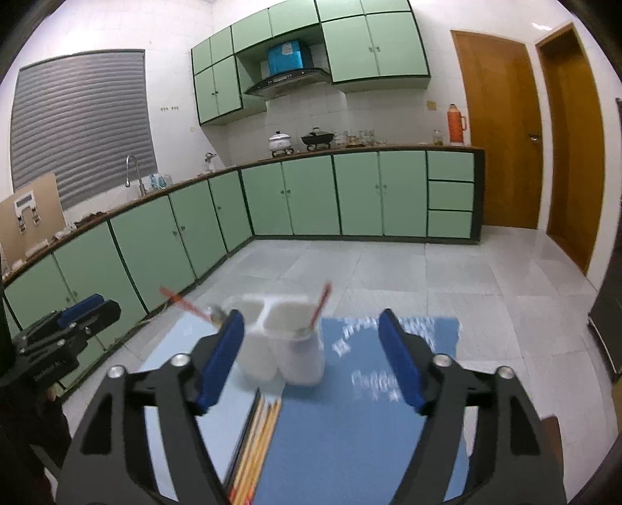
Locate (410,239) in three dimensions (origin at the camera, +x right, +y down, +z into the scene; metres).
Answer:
(0.803, -0.119, 1.829)

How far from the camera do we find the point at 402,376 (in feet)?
0.250

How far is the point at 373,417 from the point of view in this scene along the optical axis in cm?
26.0

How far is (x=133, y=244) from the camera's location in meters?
1.205

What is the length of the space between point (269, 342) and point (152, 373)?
0.240 meters

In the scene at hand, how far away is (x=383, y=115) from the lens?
1.900 m

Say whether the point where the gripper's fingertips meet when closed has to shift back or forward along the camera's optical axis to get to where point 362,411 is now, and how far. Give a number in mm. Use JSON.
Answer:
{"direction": "forward", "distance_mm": 142}

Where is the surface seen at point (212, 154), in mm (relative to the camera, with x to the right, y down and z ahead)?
(-1077, -1073, 2266)

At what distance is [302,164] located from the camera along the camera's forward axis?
1888 mm

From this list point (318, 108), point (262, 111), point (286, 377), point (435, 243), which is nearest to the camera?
point (286, 377)

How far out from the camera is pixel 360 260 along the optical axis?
1.703m

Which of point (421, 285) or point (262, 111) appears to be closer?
point (421, 285)

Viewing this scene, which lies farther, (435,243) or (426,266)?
(435,243)

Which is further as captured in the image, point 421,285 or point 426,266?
point 426,266

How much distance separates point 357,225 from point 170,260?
148.6 centimetres

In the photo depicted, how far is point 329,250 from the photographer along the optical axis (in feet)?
6.391

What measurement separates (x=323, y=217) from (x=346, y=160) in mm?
535

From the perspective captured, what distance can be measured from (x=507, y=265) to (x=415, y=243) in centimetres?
78.5

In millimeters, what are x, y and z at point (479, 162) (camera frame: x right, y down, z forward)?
(1226, -662, 1326)

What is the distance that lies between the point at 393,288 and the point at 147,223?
1.612 metres

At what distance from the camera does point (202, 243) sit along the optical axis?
1751 millimetres

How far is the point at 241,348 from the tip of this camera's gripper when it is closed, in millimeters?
231

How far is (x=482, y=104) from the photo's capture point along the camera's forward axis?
1.448 meters

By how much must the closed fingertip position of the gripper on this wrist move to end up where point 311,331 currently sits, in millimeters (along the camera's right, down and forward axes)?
(-1, 57, 147)

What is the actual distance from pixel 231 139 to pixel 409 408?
120.40 inches

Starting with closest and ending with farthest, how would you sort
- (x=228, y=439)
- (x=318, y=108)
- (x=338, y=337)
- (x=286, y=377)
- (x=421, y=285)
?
(x=228, y=439), (x=286, y=377), (x=338, y=337), (x=421, y=285), (x=318, y=108)

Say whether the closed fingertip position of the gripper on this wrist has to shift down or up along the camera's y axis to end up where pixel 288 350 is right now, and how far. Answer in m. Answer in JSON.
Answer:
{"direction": "down", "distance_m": 0.088}
